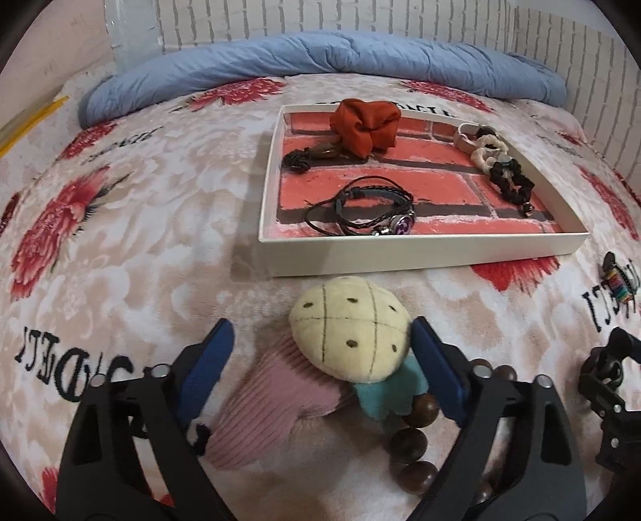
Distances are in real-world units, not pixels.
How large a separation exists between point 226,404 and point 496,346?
0.163m

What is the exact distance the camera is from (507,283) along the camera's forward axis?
14.9 centimetres

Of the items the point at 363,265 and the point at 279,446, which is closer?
the point at 279,446

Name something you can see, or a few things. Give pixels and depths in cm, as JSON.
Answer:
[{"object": "orange scrunchie", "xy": [365, 126], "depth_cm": 21.7}, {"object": "black scrunchie", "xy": [510, 183], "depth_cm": 22.5}, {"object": "shallow white tray", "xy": [420, 255], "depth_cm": 14.2}, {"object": "plush hair clip", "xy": [353, 328], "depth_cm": 9.6}, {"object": "rolled blue quilt", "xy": [320, 56], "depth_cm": 54.9}]

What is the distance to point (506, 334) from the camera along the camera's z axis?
0.410 feet

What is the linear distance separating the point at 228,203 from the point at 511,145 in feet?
1.256

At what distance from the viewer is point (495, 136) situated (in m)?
0.241

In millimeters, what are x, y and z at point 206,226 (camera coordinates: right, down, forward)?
(-90, -23, 181)

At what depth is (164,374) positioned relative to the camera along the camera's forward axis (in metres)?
0.064

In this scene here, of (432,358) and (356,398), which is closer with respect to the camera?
(432,358)

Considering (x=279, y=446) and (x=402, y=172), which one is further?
(x=402, y=172)

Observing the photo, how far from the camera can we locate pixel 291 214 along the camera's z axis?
0.188m

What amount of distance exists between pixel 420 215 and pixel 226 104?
45.3 cm

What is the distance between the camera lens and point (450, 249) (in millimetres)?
140

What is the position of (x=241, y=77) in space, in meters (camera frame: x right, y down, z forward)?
(-0.230, -0.518, 0.558)

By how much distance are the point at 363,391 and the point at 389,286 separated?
7.5 cm

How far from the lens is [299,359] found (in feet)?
0.340

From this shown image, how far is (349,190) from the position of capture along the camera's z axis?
19.6 centimetres
